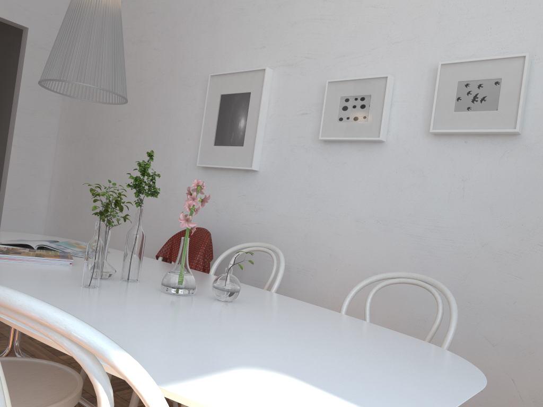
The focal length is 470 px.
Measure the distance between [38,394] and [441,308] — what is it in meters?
1.11

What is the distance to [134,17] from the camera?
328cm

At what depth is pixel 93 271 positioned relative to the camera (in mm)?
1294

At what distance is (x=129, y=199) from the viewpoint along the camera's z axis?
3121mm

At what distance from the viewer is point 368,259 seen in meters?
1.97

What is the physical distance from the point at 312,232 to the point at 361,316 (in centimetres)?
44

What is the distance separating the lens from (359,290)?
62.1 inches

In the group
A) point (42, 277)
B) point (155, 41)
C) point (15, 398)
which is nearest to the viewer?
point (15, 398)

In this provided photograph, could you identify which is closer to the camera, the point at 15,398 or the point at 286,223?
the point at 15,398

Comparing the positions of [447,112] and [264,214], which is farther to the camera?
[264,214]

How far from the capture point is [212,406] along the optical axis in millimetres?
643

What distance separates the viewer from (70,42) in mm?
1687

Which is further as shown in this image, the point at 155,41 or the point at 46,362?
the point at 155,41

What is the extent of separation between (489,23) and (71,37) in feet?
5.02

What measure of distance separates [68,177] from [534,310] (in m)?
3.30

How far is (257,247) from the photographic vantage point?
1.98 meters

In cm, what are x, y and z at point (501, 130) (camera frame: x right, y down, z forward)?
(81, -29, 164)

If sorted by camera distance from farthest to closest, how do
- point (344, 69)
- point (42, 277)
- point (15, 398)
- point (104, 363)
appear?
point (344, 69)
point (42, 277)
point (15, 398)
point (104, 363)

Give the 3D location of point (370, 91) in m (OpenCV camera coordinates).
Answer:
(0.42, -0.51, 1.99)

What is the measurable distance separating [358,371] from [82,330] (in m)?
0.56

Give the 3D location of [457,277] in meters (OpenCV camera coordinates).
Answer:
(0.69, 0.24, 1.74)

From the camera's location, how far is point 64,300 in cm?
112

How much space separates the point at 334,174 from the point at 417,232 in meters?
0.47
